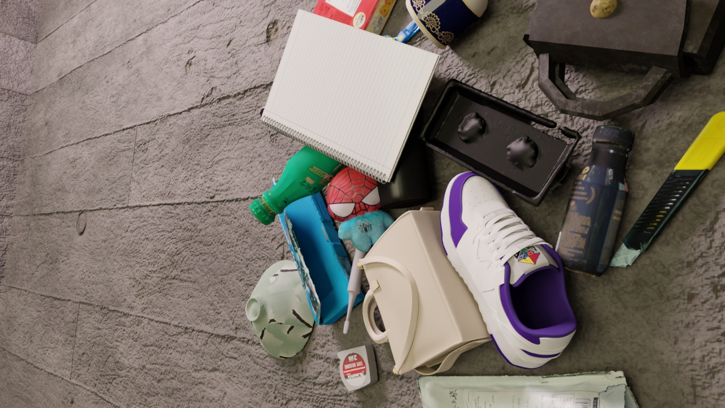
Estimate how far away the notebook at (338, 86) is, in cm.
72.7
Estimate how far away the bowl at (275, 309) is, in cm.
89.6
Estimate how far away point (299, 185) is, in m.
0.764
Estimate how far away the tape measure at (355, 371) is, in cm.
77.6
